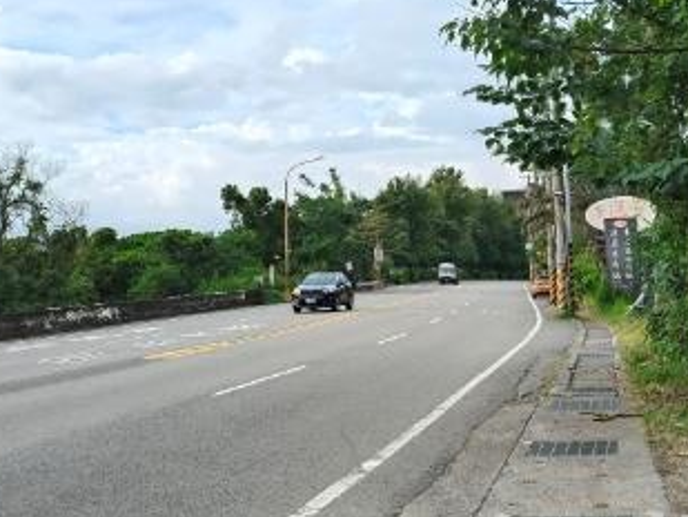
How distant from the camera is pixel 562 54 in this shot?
13.2 metres

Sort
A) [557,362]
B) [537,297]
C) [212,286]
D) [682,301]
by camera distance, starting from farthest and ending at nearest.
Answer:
[212,286] → [537,297] → [557,362] → [682,301]

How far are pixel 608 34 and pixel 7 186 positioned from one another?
42.6 m

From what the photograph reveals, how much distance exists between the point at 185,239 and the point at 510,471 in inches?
2592

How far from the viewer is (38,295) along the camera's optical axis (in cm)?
5161

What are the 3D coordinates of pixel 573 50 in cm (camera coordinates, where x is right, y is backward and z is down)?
(248, -1302, -226)

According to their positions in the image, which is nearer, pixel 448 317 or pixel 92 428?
pixel 92 428

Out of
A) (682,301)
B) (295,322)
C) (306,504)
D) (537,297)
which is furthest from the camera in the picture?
(537,297)

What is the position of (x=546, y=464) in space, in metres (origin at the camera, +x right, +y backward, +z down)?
(1.58, -9.55, 1.61)

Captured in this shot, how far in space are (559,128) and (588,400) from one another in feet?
11.3

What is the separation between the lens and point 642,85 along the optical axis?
14030mm

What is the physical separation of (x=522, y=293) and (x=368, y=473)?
189 feet

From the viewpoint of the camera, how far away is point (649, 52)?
1242cm

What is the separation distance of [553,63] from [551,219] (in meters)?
41.8

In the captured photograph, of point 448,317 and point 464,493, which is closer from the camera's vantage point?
point 464,493

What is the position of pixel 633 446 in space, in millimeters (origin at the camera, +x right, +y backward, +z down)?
(2396, -10173, 1556)

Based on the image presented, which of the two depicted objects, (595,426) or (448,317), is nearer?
(595,426)

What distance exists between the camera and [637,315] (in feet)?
86.1

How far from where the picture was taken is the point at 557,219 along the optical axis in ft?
146

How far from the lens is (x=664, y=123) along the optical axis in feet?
47.5

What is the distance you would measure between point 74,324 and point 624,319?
16423 millimetres

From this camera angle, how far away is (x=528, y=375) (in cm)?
1797

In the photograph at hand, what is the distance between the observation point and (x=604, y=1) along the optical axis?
43.5 feet
